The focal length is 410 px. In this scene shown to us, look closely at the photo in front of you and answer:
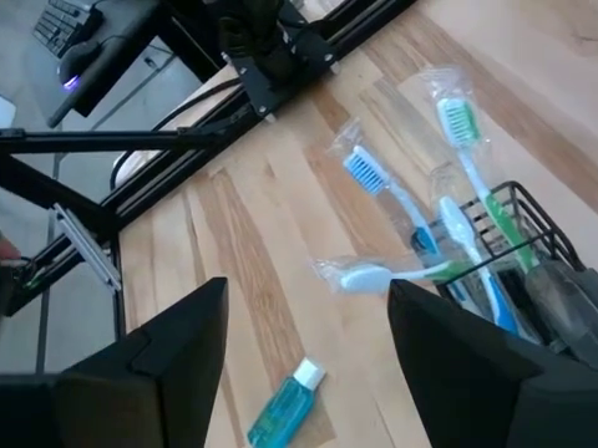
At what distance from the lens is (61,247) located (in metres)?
0.663

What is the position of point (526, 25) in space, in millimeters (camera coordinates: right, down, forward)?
(230, -202, 425)

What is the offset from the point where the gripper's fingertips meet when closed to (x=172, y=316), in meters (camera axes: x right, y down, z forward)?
(-0.028, -0.001, -0.031)

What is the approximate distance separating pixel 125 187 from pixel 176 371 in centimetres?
63.8

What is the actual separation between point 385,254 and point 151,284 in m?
0.325

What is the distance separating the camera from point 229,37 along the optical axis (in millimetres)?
482

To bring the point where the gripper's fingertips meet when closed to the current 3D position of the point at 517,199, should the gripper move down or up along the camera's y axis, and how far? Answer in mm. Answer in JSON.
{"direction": "up", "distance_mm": 34}

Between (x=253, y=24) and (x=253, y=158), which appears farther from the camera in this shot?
(x=253, y=158)

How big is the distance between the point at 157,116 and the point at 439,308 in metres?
2.599

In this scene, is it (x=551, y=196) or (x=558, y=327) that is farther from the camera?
(x=551, y=196)

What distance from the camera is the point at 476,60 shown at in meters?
0.436

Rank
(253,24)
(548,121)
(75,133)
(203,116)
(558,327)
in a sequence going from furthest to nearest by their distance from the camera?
(203,116) → (75,133) → (253,24) → (548,121) → (558,327)

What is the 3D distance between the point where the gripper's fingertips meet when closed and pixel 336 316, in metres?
0.287

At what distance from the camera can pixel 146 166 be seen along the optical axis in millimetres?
638

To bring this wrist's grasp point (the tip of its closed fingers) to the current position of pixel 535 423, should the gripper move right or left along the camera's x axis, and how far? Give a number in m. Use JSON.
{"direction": "right", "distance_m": 0.029}

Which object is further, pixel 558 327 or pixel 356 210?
pixel 356 210

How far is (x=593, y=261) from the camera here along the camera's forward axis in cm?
30.8

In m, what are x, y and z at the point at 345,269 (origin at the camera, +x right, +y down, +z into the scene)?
(0.024, 0.024, 0.216)

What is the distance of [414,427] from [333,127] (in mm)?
333

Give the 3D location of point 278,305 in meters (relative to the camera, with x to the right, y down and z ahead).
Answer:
(-0.022, 0.086, 0.423)

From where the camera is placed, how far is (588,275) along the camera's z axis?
22.2 centimetres

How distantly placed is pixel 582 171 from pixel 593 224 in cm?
4.8

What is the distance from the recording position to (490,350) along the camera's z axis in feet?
0.223

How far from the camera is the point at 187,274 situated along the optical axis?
1.678 ft

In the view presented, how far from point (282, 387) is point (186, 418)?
31.3 centimetres

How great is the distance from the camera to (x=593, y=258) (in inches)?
12.16

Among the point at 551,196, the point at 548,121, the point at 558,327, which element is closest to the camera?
the point at 558,327
